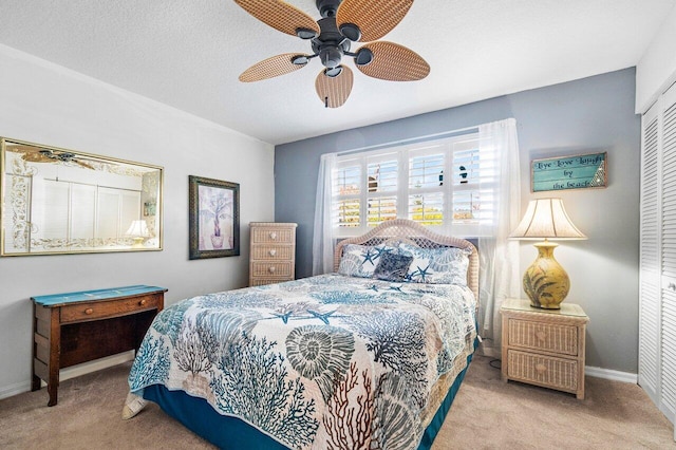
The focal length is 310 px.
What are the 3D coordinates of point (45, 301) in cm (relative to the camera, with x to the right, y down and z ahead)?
(-208, 55, 225)

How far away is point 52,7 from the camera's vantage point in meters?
1.88

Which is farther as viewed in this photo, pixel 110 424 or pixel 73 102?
pixel 73 102

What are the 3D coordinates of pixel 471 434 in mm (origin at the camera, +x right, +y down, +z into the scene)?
(764, 1198, 1799)

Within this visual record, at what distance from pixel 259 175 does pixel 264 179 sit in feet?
0.34

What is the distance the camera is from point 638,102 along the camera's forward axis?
7.94 ft

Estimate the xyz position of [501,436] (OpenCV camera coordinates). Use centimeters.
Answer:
(93, 120, 179)

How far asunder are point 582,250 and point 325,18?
8.81 feet

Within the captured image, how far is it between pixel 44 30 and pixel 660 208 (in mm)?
4300

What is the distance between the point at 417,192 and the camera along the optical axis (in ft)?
11.5

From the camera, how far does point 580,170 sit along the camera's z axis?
264cm

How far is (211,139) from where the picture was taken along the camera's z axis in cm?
376

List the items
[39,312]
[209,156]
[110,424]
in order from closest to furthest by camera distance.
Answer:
1. [110,424]
2. [39,312]
3. [209,156]

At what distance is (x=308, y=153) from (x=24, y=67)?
279 centimetres

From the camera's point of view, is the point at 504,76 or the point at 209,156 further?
the point at 209,156

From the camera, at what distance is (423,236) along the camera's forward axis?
3.34 metres

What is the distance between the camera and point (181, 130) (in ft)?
11.2

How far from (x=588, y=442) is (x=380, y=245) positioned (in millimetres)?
2122

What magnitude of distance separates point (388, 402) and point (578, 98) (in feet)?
9.68

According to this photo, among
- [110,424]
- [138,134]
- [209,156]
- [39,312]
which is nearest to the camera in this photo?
[110,424]

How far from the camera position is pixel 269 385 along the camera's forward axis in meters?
1.44

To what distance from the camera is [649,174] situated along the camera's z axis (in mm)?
2332

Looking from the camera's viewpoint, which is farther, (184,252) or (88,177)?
(184,252)
